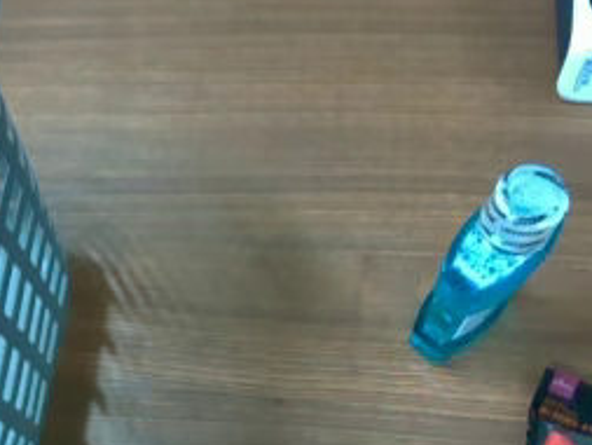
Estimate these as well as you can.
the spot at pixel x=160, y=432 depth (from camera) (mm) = 469
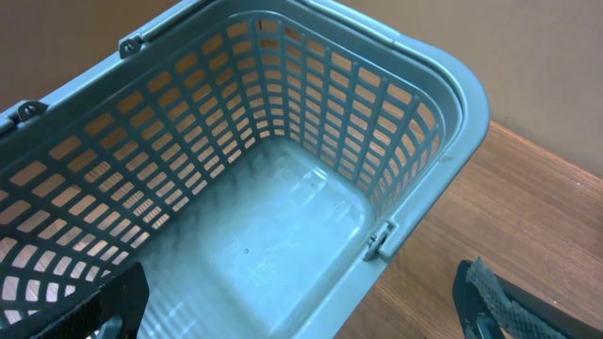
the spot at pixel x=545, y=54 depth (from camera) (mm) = 438
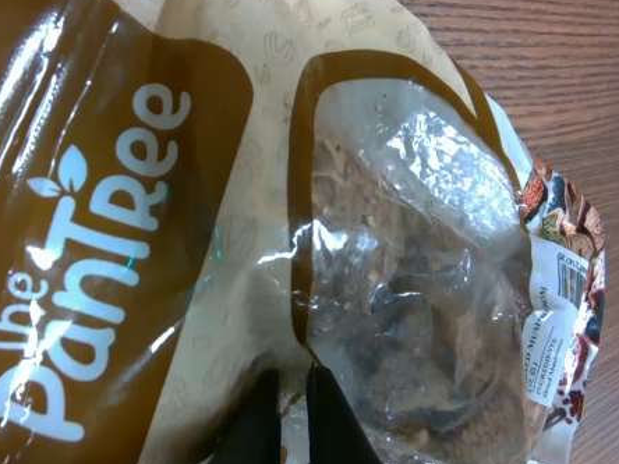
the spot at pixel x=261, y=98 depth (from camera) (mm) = 91
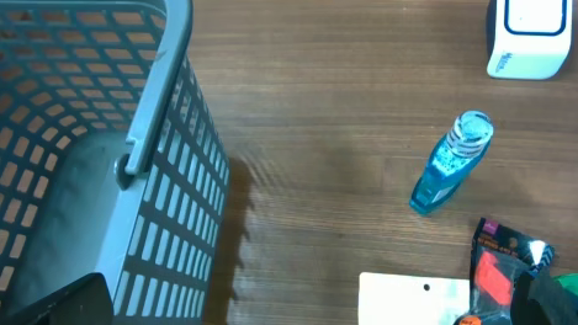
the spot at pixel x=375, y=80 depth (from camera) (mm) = 552
